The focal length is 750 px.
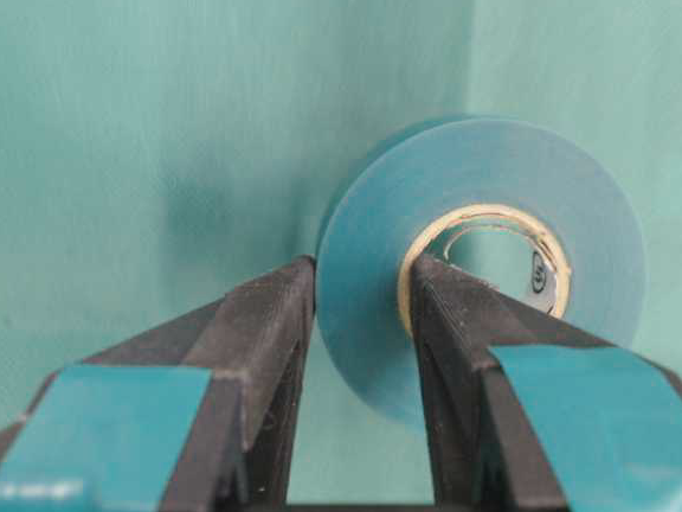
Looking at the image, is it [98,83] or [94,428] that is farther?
[98,83]

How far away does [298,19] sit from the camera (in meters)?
0.196

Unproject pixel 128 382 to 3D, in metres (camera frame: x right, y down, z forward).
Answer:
(-0.023, 0.014, 0.083)

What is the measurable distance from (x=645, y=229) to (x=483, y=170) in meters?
0.088

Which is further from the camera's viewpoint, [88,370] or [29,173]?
[29,173]

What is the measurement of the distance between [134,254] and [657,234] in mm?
144

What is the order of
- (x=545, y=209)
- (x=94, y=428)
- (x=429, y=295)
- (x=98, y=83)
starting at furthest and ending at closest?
(x=98, y=83)
(x=545, y=209)
(x=429, y=295)
(x=94, y=428)

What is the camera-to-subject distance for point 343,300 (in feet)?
0.490

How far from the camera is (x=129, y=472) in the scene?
0.069 meters

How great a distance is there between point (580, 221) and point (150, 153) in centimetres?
11.0

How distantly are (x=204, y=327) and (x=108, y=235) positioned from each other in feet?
0.318

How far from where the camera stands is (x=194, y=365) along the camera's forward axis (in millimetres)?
93

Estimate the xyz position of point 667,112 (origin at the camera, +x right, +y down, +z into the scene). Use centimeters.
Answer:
(9.0, -4.0, 20.8)

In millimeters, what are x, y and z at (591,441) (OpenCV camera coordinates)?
(24, 18, 72)

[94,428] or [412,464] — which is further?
[412,464]

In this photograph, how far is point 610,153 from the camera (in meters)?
0.209

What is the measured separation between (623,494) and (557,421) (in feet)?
0.038

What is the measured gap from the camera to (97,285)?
199 millimetres

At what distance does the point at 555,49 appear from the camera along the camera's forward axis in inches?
8.02

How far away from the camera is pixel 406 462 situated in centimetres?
21.2

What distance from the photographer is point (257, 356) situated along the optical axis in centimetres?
9.7

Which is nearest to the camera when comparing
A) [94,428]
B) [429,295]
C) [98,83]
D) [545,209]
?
[94,428]

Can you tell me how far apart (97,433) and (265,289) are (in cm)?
6.4
